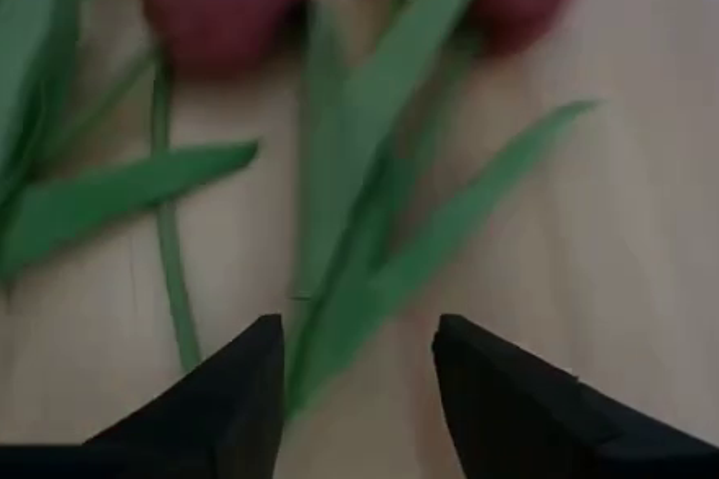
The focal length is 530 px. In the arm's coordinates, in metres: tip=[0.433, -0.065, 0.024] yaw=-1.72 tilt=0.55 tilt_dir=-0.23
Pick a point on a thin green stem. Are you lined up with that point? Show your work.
Thin green stem: pixel (182, 311)
Spot straight below the gripper: (352, 338)
Gap right in the image ≈ -0.043 m
Gap up in the image ≈ 0.007 m
Image right, in the arm's axes = (cos(yaw), sin(yaw)) = (cos(-1.72), sin(-1.72)) = (-0.149, -0.989)
Image up, in the arm's axes = (-sin(yaw), cos(yaw)) = (0.989, -0.149)
Move = gap right × image right + gap up × image up = -0.043 × (-0.149, -0.989) + 0.007 × (0.989, -0.149) = (0.013, 0.041) m
New position = tip + move = (0.433, -0.065) + (0.013, 0.041) = (0.446, -0.024) m
Length of the move = √(0.013² + 0.041²) = 0.043 m
Lined up (within 0.02 m)? 0.043 ≥ 0.02, so no
